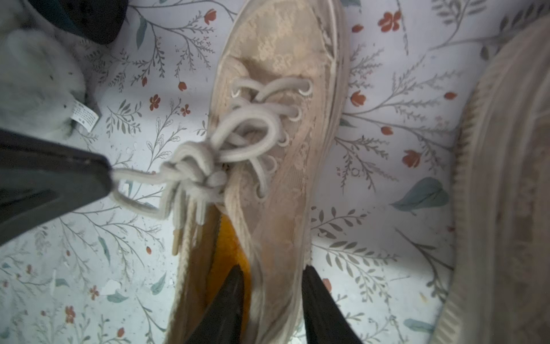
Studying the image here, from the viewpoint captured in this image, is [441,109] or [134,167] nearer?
[441,109]

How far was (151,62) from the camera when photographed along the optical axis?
22.4cm

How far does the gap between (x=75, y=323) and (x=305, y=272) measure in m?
0.300

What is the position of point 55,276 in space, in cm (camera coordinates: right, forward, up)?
(-27.0, 23.8, -12.5)

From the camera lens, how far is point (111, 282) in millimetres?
210

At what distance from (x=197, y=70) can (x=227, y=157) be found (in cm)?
16.0

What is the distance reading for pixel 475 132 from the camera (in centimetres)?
10.8

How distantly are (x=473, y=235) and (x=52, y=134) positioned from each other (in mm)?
407

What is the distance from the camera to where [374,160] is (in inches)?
5.63

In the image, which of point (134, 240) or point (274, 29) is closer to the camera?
point (274, 29)

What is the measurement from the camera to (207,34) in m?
0.203

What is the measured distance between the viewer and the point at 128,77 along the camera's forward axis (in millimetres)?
234

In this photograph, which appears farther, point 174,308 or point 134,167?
point 134,167

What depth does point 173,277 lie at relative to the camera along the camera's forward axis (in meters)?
0.186

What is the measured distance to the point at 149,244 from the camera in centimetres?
19.9

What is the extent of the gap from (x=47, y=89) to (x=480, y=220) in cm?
37.6

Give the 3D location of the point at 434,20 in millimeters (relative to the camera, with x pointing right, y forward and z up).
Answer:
(119, 140, 101)

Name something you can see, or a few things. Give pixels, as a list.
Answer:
- shoelace (134, 175)
